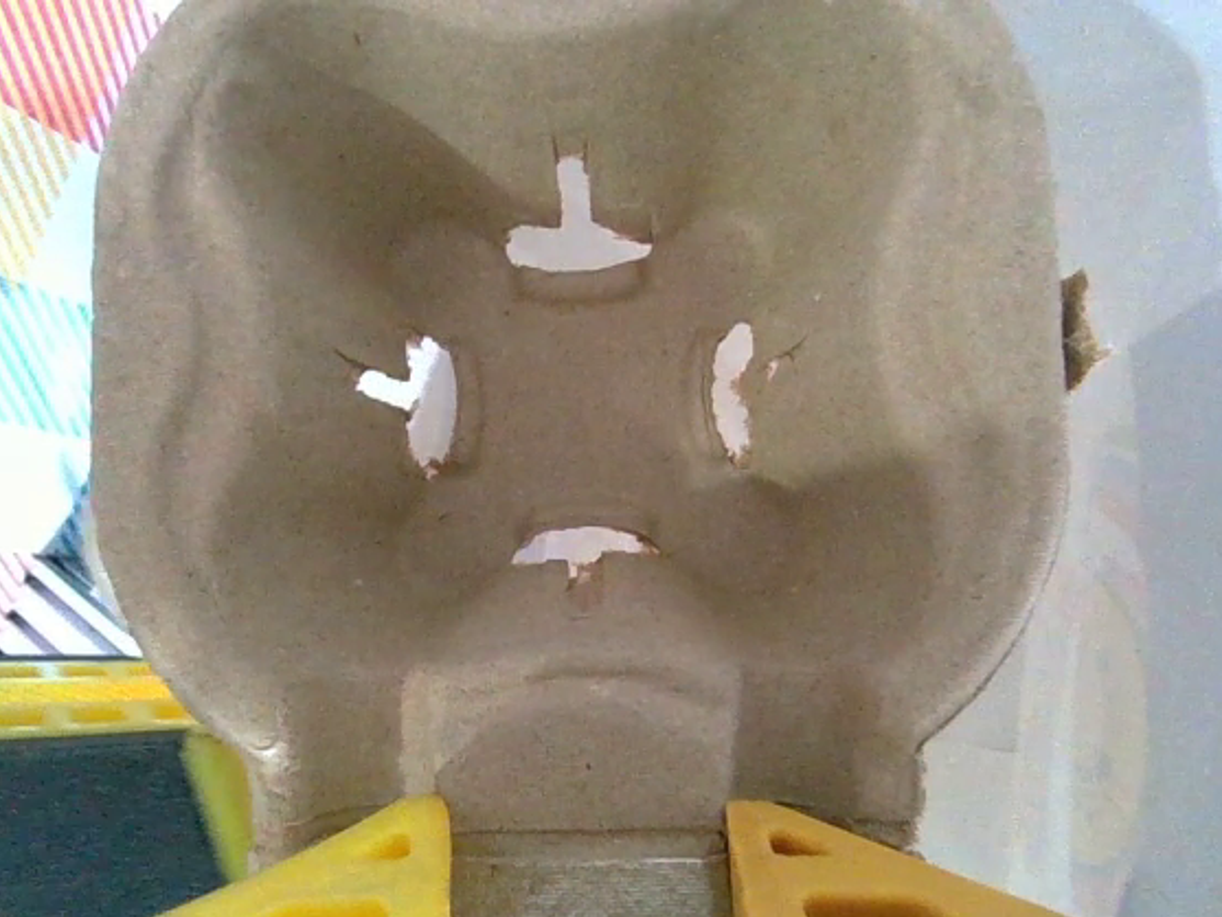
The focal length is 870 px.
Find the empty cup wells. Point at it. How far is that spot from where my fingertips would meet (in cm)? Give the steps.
Where the fingertips would meet: at (593, 854), depth ≈ 9.3 cm
Empty cup wells: at (573, 420), depth ≈ 13.3 cm
Forward = object depth - fingertip depth = 13.3 - 9.3 = 4.0 cm
Right of the fingertips ≈ -0.2 cm
Down from the fingertips ≈ -5.2 cm
Distance = sqrt(forward^2 + right^2 + down^2) = sqrt(4.0^2 + (-0.2)^2 + (-5.2)^2) = 6.6 cm
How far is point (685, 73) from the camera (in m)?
0.109
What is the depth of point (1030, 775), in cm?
33.8
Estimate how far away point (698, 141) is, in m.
0.117
